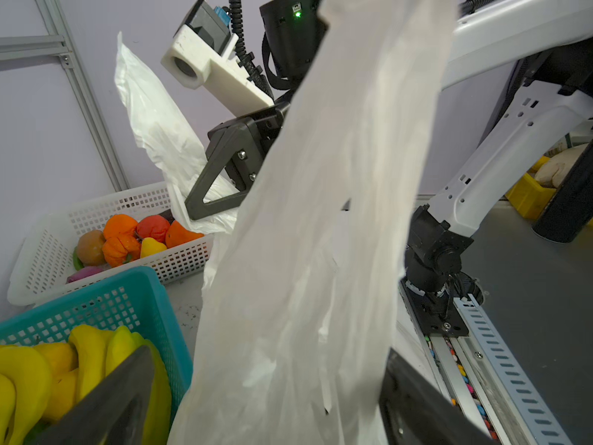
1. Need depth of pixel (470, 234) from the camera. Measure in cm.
41.6 centimeters
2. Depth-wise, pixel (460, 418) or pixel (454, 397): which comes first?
Pixel (460, 418)
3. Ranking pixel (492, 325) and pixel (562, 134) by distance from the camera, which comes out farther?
Pixel (492, 325)
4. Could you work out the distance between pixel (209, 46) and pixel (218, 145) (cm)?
6.6 centimeters
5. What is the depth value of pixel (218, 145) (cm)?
19.8 centimeters
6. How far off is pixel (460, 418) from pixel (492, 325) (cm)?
50.6 centimeters
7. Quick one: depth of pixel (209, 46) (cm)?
17.6 centimeters
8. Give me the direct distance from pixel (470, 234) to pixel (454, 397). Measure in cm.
21.9 centimeters
